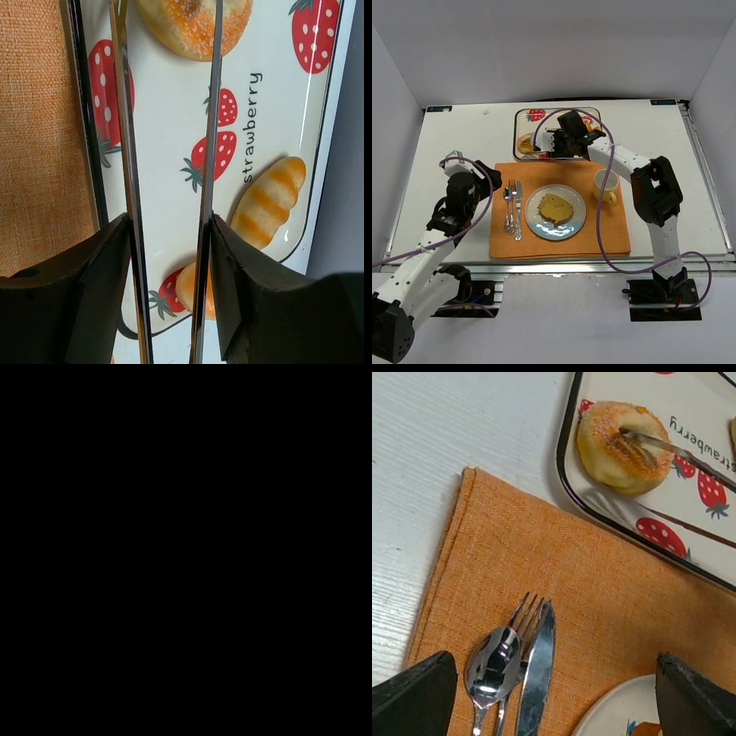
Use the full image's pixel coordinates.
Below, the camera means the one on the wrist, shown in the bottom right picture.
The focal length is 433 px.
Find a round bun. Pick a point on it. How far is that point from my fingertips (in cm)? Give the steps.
Where the fingertips would meet: at (553, 662), depth: about 14.9 cm
Round bun: at (611, 451), depth: about 35.5 cm
Ahead = object depth - fingertip depth = 35.5 - 14.9 = 20.6 cm
Right of the fingertips: about 4.0 cm
Down from the fingertips: about -15.0 cm
Total distance = sqrt(ahead^2 + right^2 + down^2) = sqrt(20.6^2 + 4.0^2 + (-15.0)^2) = 25.8 cm
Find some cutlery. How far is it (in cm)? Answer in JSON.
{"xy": [501, 710], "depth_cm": 29.0}
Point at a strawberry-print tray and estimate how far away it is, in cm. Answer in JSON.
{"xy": [701, 390], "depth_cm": 49.5}
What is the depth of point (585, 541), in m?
0.344
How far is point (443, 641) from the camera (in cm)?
27.1
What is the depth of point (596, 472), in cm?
36.6
